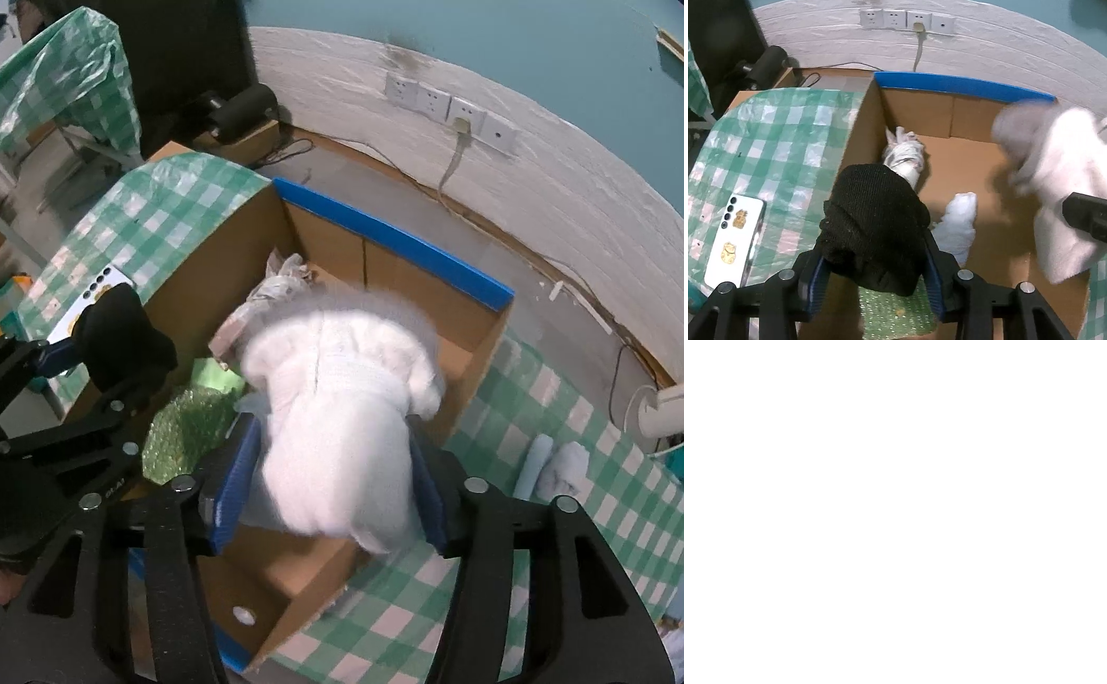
1. What depth would a depth sensor at the camera report for the black knit hat at (x=873, y=225)?
3 inches.
2. Let me know the depth of the green bubble-wrap pouch at (x=898, y=313).
7 inches.
3. Estimate the camera's range to point (x=739, y=106).
13 inches.
